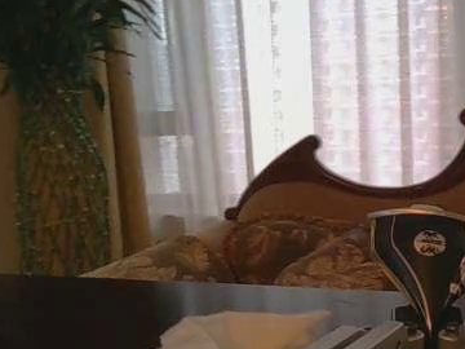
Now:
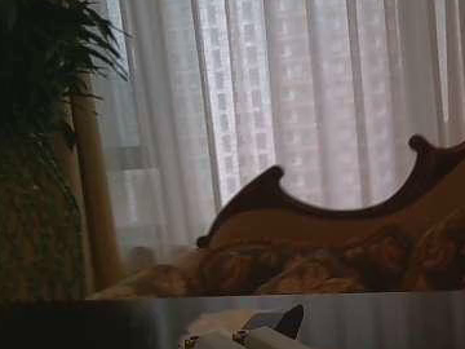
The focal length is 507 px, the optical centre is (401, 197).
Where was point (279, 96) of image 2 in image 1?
[320, 62]
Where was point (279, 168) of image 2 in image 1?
[316, 137]
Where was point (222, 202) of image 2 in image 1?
[255, 172]
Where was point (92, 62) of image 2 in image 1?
[125, 17]
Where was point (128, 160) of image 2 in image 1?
[162, 125]
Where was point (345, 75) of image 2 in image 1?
[391, 42]
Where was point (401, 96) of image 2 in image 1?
[450, 67]
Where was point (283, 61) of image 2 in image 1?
[325, 24]
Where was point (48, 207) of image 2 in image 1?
[75, 168]
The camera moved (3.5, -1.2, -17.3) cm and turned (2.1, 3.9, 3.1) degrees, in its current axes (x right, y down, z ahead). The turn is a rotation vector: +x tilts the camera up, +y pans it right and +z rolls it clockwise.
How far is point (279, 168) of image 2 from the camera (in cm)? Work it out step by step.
Match in image 1: (316, 137)
Lens distortion: small
Without the rotation = (316, 137) rotated by (-2.1, -3.9, -3.1) degrees = (278, 161)
Disparity in y = 161 - 168 = -7 px, too small to triangulate
Depth by eye: about 193.5 cm
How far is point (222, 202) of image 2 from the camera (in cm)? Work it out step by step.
Match in image 1: (255, 172)
Lens distortion: small
Without the rotation = (255, 172) rotated by (-2.1, -3.9, -3.1) degrees = (216, 199)
Disparity in x = 216 - 222 = -6 px, too small to triangulate
Depth by eye: about 257.6 cm
